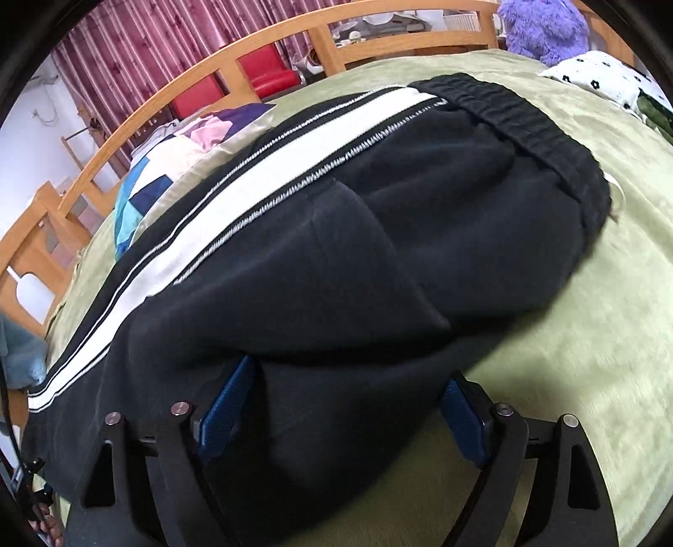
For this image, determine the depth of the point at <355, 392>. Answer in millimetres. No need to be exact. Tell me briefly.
Around 95mm.

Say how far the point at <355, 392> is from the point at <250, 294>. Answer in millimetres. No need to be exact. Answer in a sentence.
They're about 58mm apart.

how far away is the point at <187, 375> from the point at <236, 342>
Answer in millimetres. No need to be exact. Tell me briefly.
About 39mm, straight-line.

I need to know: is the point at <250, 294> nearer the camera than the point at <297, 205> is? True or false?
true

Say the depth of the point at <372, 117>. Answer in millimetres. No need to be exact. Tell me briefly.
128mm from the camera.

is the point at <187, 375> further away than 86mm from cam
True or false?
true

